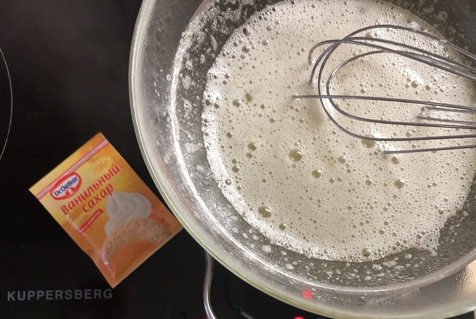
**Am I right that the orange and yellow packet at <106, 208> is wider than 10 cm? Answer yes or no.**
No

**Check the length of the orange and yellow packet at <106, 208>. Give it in cm.**
10.2 cm

